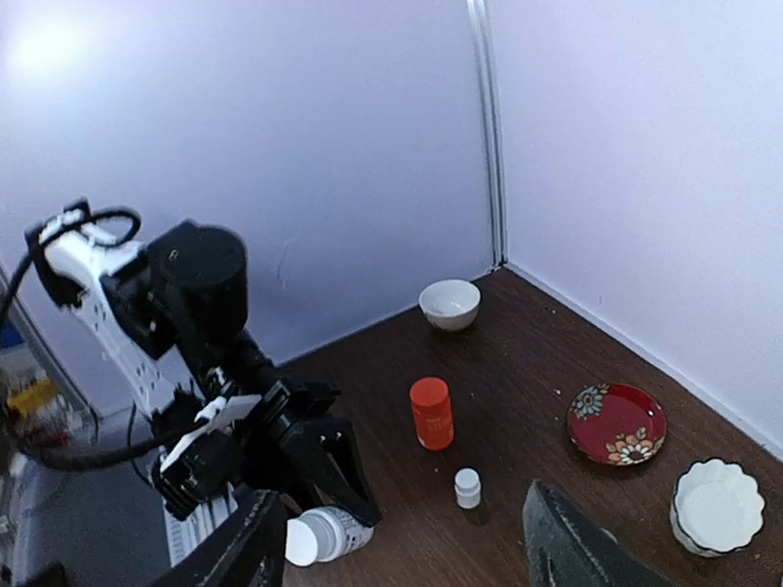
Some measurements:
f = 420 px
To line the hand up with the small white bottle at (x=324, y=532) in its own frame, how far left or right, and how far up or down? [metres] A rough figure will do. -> You'd move 0.04 m left and 0.11 m down.
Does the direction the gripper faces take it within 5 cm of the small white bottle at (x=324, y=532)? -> no
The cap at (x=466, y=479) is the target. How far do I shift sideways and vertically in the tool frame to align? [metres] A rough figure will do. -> It's 0.08 m right and 0.31 m down.
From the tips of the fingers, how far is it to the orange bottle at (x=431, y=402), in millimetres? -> The orange bottle at (x=431, y=402) is 443 mm away.
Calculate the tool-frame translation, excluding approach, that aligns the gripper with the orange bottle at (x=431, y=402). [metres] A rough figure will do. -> You'd move 0.04 m right and 0.26 m down.
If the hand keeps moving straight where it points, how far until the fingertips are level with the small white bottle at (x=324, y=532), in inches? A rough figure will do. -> That'd be 3 in.
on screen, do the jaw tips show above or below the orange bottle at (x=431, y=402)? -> In the picture, the jaw tips are below the orange bottle at (x=431, y=402).
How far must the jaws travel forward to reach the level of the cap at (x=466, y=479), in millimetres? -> 275 mm from the fingertips.
